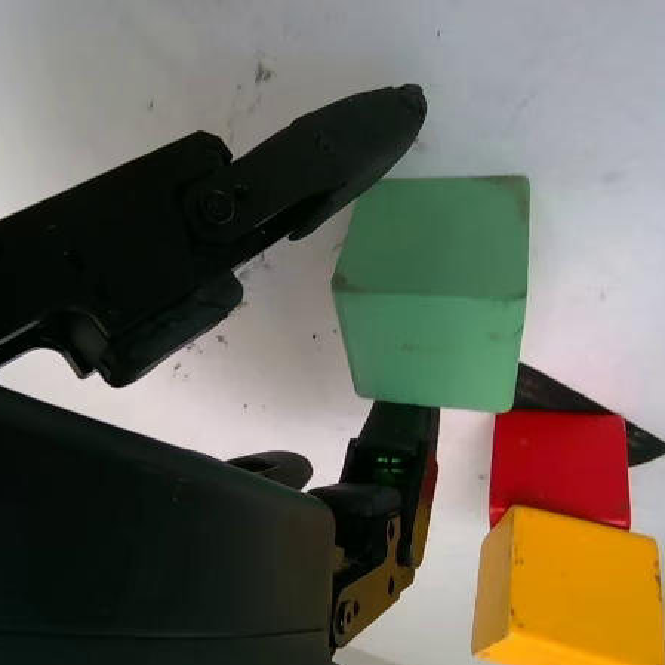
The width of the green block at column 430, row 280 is 5 cm.
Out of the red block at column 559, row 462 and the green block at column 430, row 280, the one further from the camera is the red block.
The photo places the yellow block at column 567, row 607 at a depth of 19 cm.
